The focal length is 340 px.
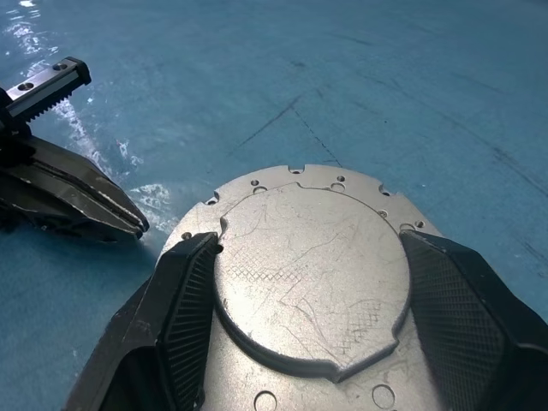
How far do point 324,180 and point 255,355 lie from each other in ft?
0.216

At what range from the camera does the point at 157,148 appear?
0.200m

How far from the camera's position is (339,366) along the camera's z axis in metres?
0.080

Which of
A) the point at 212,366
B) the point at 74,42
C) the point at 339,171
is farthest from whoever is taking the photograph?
the point at 74,42

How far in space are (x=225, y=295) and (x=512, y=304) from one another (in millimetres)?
66

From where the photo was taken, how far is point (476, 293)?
0.068m

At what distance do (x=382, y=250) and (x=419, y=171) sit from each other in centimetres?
10.4

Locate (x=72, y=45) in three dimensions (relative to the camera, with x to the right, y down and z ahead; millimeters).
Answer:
(-175, -142, 295)

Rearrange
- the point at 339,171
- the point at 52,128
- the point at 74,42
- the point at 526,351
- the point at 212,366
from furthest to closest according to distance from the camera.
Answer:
the point at 74,42 > the point at 52,128 > the point at 339,171 > the point at 212,366 > the point at 526,351

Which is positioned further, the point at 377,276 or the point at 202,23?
the point at 202,23

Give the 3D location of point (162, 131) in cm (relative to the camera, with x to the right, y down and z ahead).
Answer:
(-6.7, -4.7, 21.0)

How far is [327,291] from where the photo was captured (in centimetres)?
9.2

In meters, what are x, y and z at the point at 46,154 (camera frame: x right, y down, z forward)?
(-0.096, -0.022, 0.143)

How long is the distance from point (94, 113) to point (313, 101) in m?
0.147

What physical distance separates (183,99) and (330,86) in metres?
0.104

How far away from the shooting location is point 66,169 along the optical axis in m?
0.138

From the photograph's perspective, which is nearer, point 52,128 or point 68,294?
point 68,294

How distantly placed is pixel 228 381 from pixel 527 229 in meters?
0.157

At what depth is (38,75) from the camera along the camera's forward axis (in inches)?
6.24

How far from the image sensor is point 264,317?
0.289 feet

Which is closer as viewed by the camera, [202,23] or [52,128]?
[52,128]

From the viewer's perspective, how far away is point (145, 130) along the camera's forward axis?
0.211m

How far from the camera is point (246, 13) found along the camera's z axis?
1.070 feet
